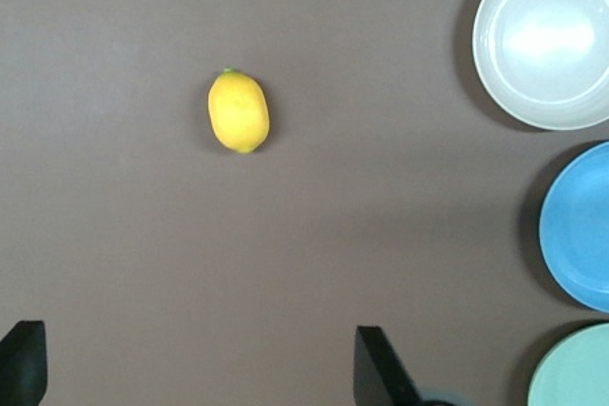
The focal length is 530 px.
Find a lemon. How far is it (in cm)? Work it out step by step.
Position in the image: (237, 100)
Endpoints: (238, 72), (238, 152)
Size in the image = 152 - 72 = 80 px
Actual size: about 8.4 cm
Depth = focal length * actual size / size in the image = 530 * 8.4 / 80 = 55.6 cm
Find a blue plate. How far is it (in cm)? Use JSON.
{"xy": [601, 218], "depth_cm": 58.4}
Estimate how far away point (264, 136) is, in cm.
56.0
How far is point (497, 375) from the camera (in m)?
0.613
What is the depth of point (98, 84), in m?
0.603
